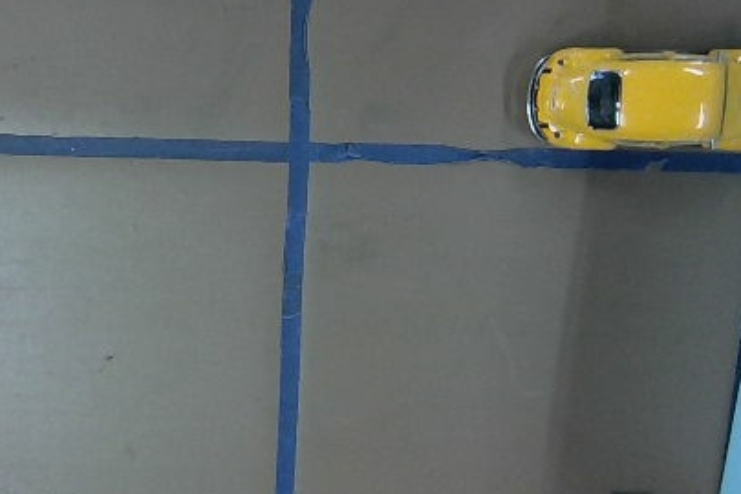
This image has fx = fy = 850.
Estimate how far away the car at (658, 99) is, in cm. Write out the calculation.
Physical size ≈ 4.5 cm
Edge pixels: (658, 148), (660, 51)
Apparent size = √((660 - 658)² + (148 - 51)²) = 97 px
Depth = focal length × physical size / apparent size = 850 × 4.5 / 97 = 39.4 cm
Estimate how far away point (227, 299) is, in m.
0.435
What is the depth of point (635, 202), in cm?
42.9
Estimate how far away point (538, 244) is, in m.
0.432
